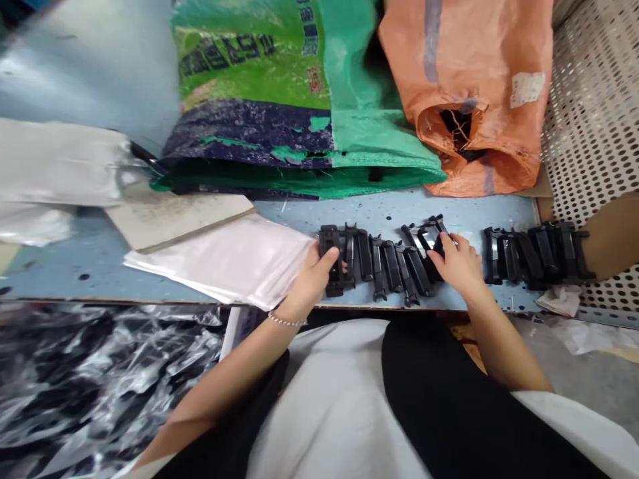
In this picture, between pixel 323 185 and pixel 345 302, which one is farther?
pixel 323 185

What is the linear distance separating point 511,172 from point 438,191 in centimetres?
24.7

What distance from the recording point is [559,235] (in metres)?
0.32

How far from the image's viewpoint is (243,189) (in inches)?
17.66

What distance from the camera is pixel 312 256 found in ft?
1.21

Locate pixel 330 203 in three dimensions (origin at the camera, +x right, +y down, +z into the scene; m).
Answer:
(0.025, -0.102, 0.467)

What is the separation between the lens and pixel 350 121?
1.146 ft

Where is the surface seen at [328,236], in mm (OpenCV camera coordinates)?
(16, -6, 367)

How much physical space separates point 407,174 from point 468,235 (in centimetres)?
24.1

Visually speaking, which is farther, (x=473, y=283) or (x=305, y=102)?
(x=305, y=102)

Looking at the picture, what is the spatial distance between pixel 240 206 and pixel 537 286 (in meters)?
0.65

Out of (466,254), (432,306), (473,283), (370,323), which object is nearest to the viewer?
(473,283)

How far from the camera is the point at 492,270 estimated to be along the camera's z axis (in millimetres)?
367

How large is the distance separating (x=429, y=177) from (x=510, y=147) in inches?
9.07

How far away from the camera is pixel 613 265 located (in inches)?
9.89

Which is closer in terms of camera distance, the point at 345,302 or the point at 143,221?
the point at 345,302

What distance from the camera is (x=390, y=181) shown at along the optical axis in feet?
1.51

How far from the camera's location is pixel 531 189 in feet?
1.36

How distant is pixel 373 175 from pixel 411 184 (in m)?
0.09

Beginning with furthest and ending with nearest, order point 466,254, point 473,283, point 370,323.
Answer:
point 370,323 → point 466,254 → point 473,283

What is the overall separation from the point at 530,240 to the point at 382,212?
0.34 meters

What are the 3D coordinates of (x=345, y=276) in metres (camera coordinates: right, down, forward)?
(0.049, 0.091, 0.395)

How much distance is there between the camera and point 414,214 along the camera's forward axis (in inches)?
17.27
